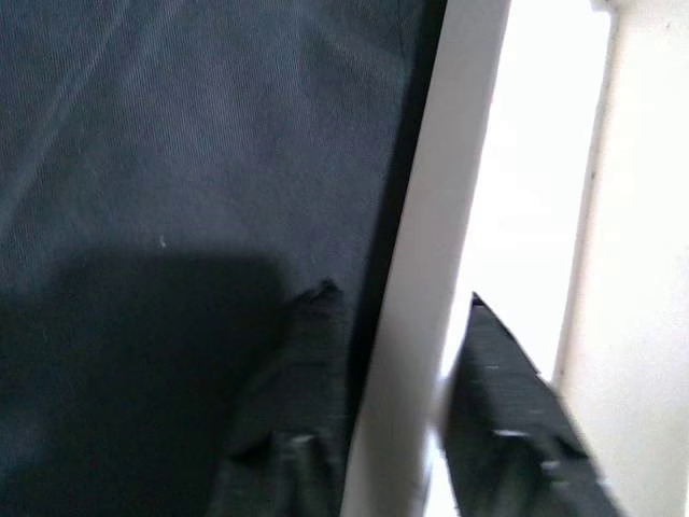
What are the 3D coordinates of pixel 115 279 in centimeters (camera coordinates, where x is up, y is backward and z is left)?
(-0.5, -9.2, 4.9)

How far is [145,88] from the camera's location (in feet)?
0.328

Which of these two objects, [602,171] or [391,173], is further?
[602,171]

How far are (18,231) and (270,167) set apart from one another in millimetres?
54

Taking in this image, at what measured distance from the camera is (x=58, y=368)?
87 mm

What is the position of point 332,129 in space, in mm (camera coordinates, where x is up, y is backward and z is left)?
(33, -113, 4)

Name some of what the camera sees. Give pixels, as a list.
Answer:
- white edge rail [431, 193]

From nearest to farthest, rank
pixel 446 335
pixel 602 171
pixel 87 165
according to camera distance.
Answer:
pixel 446 335
pixel 87 165
pixel 602 171

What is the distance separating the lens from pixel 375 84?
118mm

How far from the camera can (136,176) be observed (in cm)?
9.6

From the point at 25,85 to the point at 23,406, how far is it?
65mm

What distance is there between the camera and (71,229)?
0.091 m

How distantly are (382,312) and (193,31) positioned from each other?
3.21 inches

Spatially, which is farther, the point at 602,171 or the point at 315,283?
the point at 602,171

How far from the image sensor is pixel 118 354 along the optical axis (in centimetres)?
9.0

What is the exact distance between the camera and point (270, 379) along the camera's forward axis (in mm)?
67

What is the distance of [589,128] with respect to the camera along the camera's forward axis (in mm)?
182
